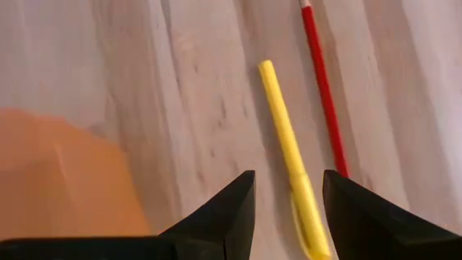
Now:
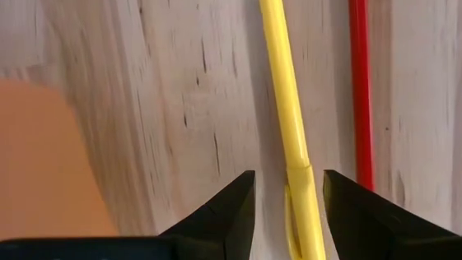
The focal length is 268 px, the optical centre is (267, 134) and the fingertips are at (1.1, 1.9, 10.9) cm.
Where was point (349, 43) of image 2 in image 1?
[318, 91]
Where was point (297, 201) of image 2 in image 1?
[301, 202]
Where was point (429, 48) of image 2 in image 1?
[367, 88]
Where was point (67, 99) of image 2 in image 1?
[119, 146]
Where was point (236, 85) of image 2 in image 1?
[247, 123]
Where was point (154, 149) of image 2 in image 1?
[188, 178]
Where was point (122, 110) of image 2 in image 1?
[163, 152]
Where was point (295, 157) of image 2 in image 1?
[295, 167]
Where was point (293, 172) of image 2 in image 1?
[294, 179]
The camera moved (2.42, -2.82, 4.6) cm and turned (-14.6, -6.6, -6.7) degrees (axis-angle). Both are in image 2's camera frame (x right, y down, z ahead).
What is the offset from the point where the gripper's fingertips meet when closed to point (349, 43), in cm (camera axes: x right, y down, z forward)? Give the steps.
In image 1: (318, 91)
Lens distortion: small
Without the rotation = (318, 91) rotated by (14.6, 6.6, 6.7) degrees = (366, 23)
Disparity in y = 23 − 43 = -20 px
Pixels from centre = 23 − 134 = -111 px
Depth = (focal length × move down − pixels from centre × move ahead) ÷ disparity = (268 × (-2.82) − (-111) × 4.6) ÷ (-20) = (-755.76 − (-510.6)) ÷ (-20) = -245.16 ÷ (-20) = 12.3 cm
Right of the camera = (x − centre x) × depth ÷ focal length = (349 − 267) × 12.3 ÷ 268 = 3.8 cm
Down from the camera = (y − centre y) × depth ÷ focal length = (43 − 134) × 12.3 ÷ 268 = -4.2 cm
Offset = (right, down, depth) − fingertips = (3.8, -4.2, 12.3) − (1.1, 1.9, 10.9) = (2.7, -6.1, 1.4) cm
Would the fingertips close on that exact spot? no
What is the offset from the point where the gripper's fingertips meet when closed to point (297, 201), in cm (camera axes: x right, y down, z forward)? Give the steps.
In image 1: (301, 202)
Lens distortion: small
Without the rotation = (301, 202) rotated by (14.6, 6.6, 6.7) degrees = (327, 138)
Disparity in y = 138 − 201 = -63 px
Pixels from centre = 138 − 134 = 4 px
Depth = (focal length × move down − pixels from centre × move ahead) ÷ disparity = (268 × (-2.82) − 4 × 4.6) ÷ (-63) = (-755.76 − 18.4) ÷ (-63) = -774.16 ÷ (-63) = 12.3 cm
Right of the camera = (x − centre x) × depth ÷ focal length = (297 − 267) × 12.3 ÷ 268 = 1.4 cm
Down from the camera = (y − centre y) × depth ÷ focal length = (201 − 134) × 12.3 ÷ 268 = 3.1 cm
Offset = (right, down, depth) − fingertips = (1.4, 3.1, 12.3) − (1.1, 1.9, 10.9) = (0.3, 1.2, 1.4) cm
Would the fingertips close on that exact spot? maybe
